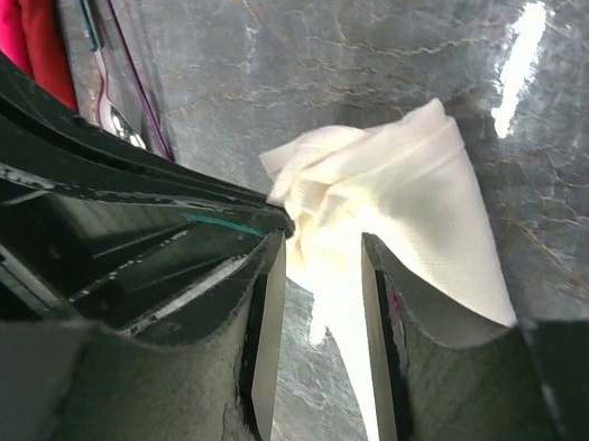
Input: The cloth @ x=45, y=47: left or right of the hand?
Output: left
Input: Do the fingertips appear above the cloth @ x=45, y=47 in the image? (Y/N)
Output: N
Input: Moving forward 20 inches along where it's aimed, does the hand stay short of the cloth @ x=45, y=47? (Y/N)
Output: N
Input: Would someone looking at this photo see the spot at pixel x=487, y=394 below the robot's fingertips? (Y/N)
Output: Y
